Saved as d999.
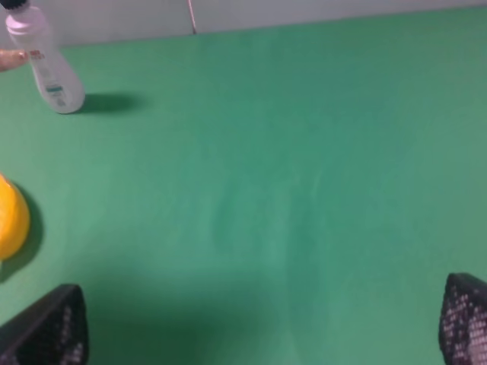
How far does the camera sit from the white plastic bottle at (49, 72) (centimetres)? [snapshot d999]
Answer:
53.4 cm, roughly.
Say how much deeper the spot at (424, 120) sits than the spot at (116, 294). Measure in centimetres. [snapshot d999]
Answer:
The spot at (424, 120) is farther by 11.8 cm.
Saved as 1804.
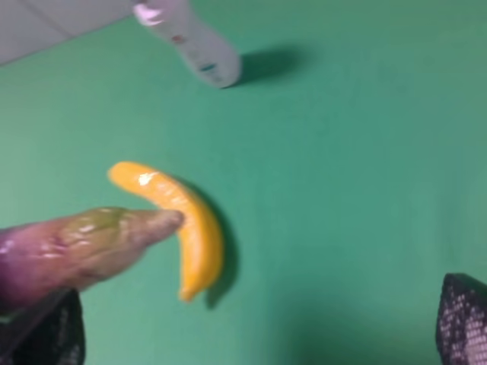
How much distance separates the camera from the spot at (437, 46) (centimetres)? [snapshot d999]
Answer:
Roughly 61.2 cm.
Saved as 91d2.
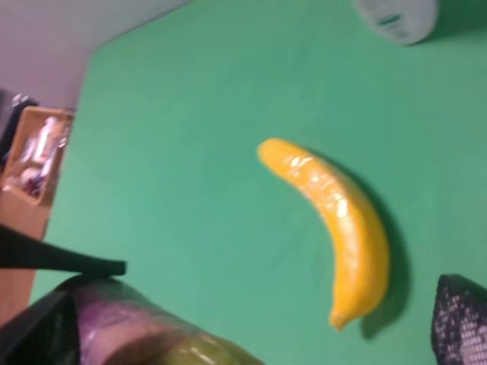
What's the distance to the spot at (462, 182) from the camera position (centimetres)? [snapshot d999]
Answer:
Its depth is about 45.6 cm.
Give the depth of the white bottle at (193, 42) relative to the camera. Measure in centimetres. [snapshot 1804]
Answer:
Estimated at 44.3 cm.
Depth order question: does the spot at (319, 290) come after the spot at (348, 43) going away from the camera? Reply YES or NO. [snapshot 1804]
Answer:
NO
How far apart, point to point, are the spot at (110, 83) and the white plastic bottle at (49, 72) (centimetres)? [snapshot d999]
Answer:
I get 9.3 cm.
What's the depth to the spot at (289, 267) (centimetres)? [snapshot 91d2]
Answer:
I'd say 39.4 cm.
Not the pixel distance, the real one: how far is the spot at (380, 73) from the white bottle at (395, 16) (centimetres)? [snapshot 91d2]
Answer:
Straight line: 5.2 cm.
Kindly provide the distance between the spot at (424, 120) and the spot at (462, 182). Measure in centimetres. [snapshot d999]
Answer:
Best guess: 9.5 cm.
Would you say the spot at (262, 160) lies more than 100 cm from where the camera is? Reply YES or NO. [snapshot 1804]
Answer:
NO
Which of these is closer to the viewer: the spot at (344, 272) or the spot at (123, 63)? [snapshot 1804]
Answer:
That's the spot at (344, 272).
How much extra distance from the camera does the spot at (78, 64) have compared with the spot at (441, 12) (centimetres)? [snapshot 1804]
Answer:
That's about 22.8 cm.
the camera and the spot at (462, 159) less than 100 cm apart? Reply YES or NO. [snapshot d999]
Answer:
YES
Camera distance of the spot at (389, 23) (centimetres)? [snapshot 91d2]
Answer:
It's about 35.9 cm away.
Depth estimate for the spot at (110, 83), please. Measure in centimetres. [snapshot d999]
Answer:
I'd estimate 61.4 cm.
